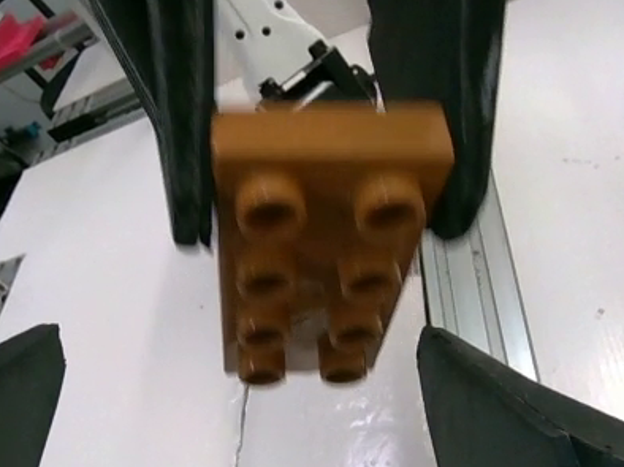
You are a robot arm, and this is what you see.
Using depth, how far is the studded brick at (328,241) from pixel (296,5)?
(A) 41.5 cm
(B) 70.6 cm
B
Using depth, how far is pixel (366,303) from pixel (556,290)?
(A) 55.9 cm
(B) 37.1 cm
B
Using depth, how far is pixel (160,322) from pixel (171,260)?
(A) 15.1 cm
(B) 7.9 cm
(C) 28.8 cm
B
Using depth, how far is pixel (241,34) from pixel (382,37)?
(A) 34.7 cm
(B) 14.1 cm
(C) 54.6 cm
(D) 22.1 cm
A
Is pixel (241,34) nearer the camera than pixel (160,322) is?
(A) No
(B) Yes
B
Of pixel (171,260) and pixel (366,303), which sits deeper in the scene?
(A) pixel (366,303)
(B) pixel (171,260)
B
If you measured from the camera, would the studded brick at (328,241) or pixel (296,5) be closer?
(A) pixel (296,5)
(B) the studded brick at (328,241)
B
